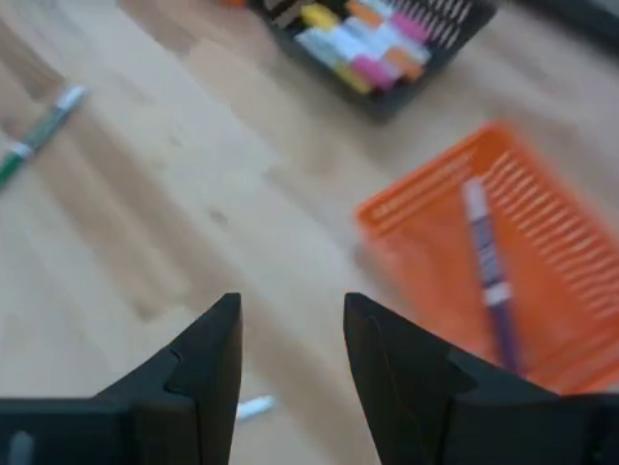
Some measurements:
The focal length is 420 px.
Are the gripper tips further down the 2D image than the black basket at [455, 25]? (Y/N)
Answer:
Y.
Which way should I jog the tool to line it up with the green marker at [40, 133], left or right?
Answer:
left
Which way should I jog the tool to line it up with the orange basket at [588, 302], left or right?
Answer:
right
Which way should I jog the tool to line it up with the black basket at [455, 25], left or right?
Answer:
right
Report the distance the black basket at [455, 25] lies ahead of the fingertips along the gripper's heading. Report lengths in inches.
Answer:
About 10.1 inches, forward only.
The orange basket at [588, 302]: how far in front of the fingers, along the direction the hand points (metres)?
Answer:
About 0.137 metres along the axis.
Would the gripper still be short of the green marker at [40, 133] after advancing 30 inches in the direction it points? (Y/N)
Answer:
N
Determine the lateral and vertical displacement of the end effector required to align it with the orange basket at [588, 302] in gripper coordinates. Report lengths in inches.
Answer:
It's 8.0 inches right and 3.1 inches down in the gripper's frame.
